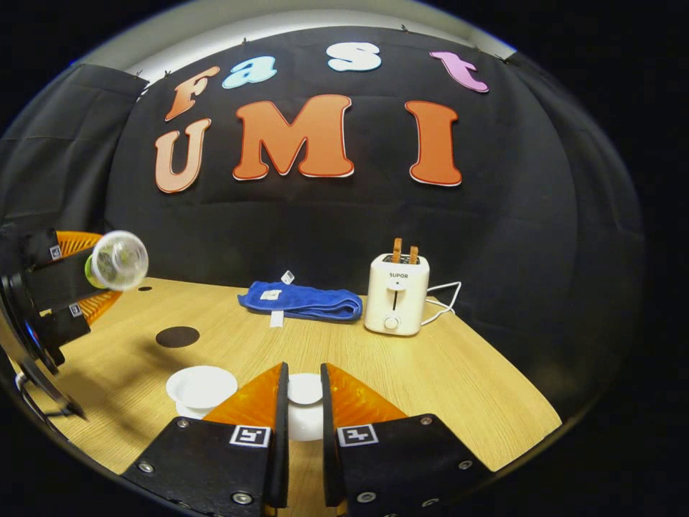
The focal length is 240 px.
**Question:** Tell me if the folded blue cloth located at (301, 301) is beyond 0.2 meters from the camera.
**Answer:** Yep

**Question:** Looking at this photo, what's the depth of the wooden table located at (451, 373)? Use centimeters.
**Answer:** I'd estimate 28.8 centimeters.

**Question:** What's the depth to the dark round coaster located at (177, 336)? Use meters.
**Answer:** 0.338 meters.

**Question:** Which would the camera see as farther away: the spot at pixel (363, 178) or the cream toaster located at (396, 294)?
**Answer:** The spot at pixel (363, 178), by depth.

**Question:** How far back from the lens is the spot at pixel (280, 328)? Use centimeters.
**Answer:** Looks like 44.3 centimeters.

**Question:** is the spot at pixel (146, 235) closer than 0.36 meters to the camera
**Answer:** Nope

